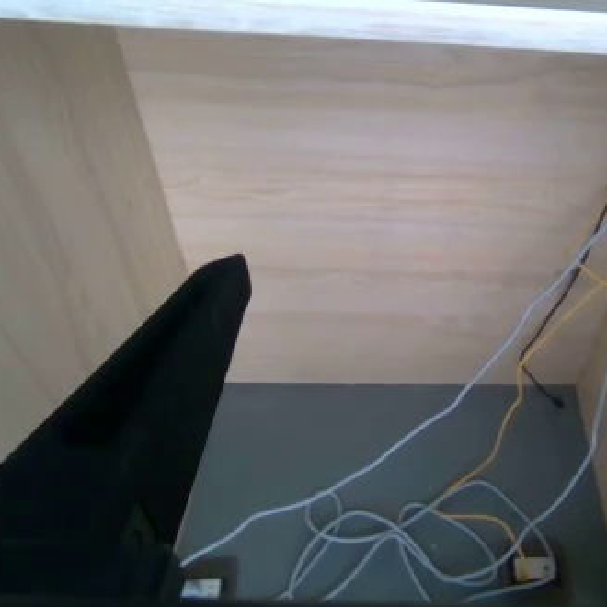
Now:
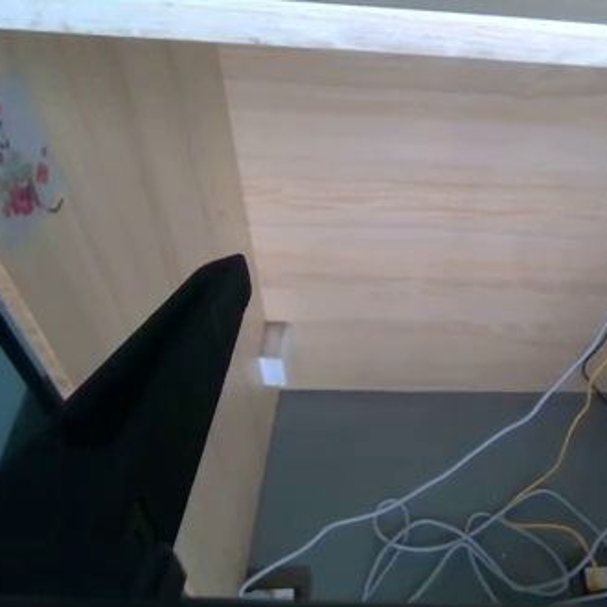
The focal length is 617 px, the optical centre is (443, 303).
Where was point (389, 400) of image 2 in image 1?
[330, 392]
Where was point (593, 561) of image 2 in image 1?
[520, 551]
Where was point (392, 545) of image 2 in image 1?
[322, 536]
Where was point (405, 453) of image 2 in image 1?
[342, 444]
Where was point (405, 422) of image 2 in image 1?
[345, 413]
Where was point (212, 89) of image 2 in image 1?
[109, 77]
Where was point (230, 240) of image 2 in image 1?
[144, 232]
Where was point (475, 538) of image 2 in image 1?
[405, 529]
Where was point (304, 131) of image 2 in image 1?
[214, 120]
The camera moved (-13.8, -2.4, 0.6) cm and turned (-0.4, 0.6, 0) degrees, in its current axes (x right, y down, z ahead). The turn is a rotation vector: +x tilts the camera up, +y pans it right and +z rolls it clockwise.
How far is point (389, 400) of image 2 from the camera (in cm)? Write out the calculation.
Match in image 1: (330, 392)
Lens distortion: small
Corrected for the turn = (330, 392) rotated by (0.4, -0.6, 0) degrees = (323, 388)
Shift in x = 323 - 389 = -66 px
Pixels from centre = 323 - 443 = -120 px
Depth = (focal length * move right - pixels from centre * move ahead) / shift = (617 * (-13.8) - (-120) * 0.6) / (-66) = (-8514.6 - (-72)) / (-66) = -8442.6 / (-66) = 127.9 cm
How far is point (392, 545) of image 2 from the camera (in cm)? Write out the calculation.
Match in image 1: (322, 536)
Lens distortion: small
Corrected for the turn = (322, 536) rotated by (0.4, -0.6, 0) degrees = (316, 532)
Shift in x = 316 - 392 = -76 px
Pixels from centre = 316 - 443 = -127 px
Depth = (focal length * move right - pixels from centre * move ahead) / shift = (617 * (-13.8) - (-127) * 0.6) / (-76) = (-8514.6 - (-76.2)) / (-76) = -8438.4 / (-76) = 111.0 cm
